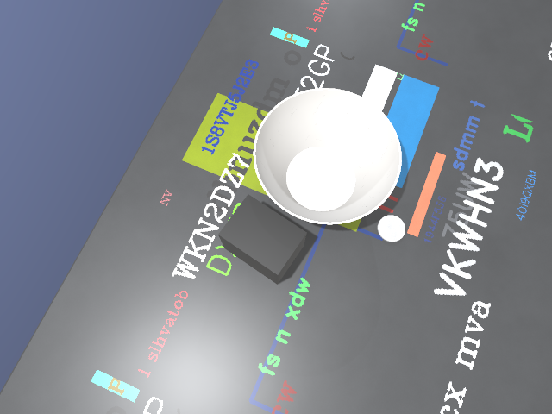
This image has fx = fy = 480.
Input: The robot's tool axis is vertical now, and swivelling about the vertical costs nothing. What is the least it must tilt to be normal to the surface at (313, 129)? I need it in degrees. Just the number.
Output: 62
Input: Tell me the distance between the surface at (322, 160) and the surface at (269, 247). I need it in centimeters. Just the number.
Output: 11
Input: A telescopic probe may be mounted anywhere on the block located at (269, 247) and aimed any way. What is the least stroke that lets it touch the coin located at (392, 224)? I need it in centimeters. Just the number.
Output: 7
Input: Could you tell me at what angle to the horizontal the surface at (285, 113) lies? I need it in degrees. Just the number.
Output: 69
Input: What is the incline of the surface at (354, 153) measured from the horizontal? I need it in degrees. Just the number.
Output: 61
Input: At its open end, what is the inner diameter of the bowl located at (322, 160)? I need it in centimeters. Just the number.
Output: 11
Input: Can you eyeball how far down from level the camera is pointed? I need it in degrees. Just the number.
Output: 72
